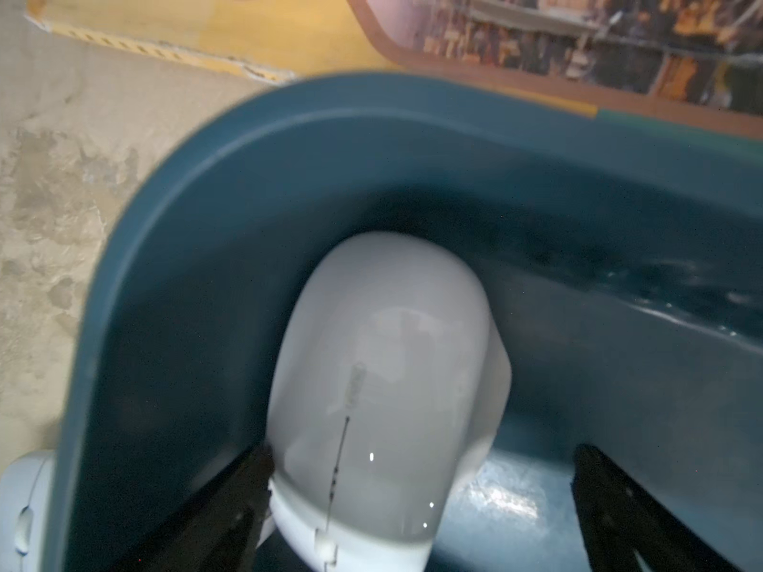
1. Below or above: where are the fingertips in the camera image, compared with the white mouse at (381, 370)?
below
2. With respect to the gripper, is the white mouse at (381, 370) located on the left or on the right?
left
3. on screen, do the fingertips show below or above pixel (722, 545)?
above
